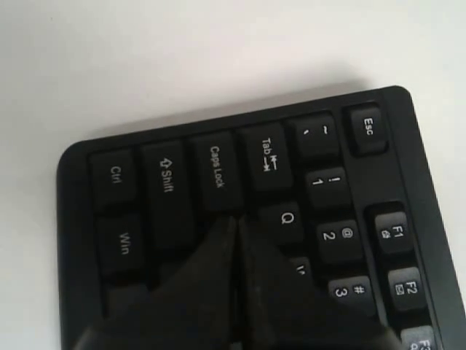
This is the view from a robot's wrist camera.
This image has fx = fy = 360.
By how much, and which way, is the key at pixel (264, 142) off to the side of the gripper?
right: 1.1 cm
Can you see if the keyboard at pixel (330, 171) is left of the fingertips?
no
How far does the TCP still need to travel forward to reach the level of the keyboard?
1.9 cm
